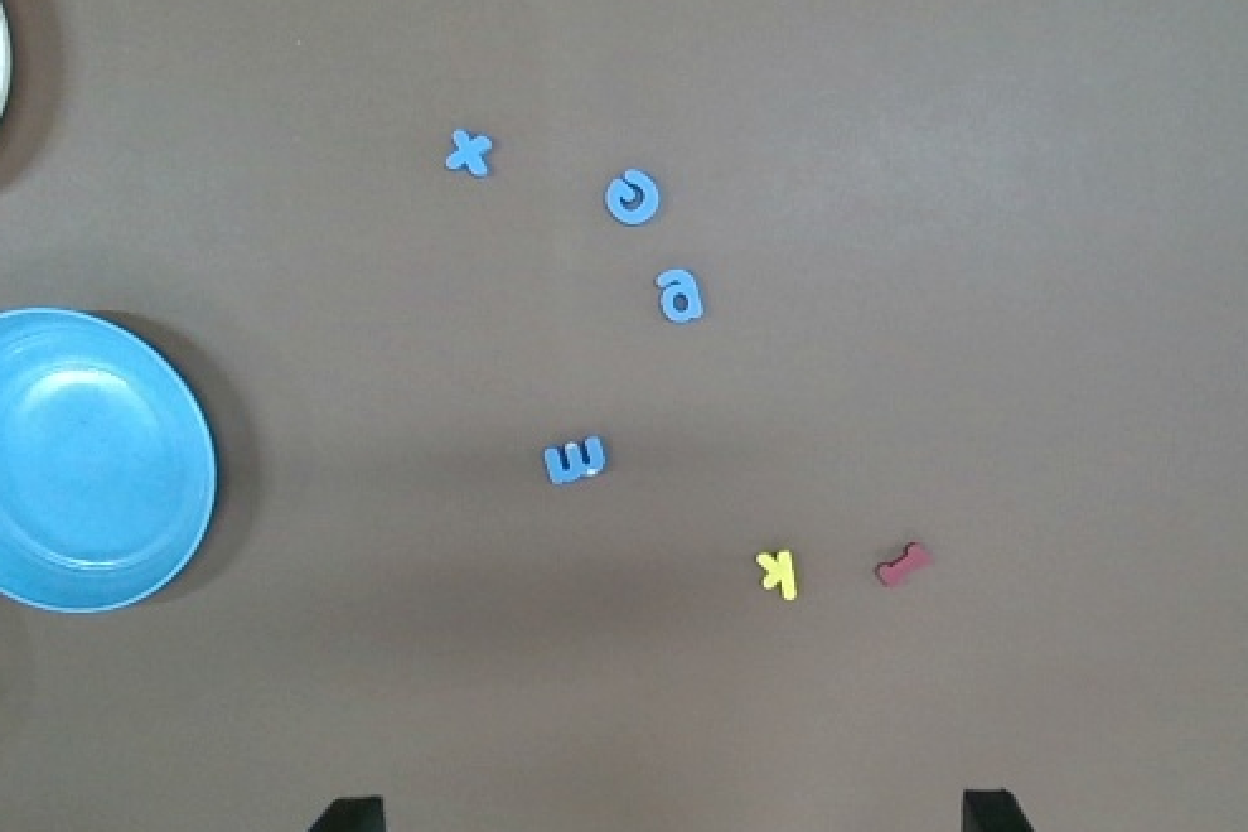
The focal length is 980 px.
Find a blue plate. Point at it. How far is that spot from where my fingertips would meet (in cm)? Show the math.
Where the fingertips would meet: at (674, 810), depth ≈ 16.4 cm
Blue plate: at (69, 444), depth ≈ 63.3 cm
Forward = object depth − fingertip depth = 63.3 − 16.4 = 46.9 cm
Right of the fingertips ≈ -42.8 cm
Down from the fingertips ≈ -6.7 cm
Distance = √(forward² + right² + down²) = √(46.9² + (-42.8)² + (-6.7)²) = 63.8 cm
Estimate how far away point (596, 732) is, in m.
0.671
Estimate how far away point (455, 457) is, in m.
0.637
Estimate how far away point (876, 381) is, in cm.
62.3
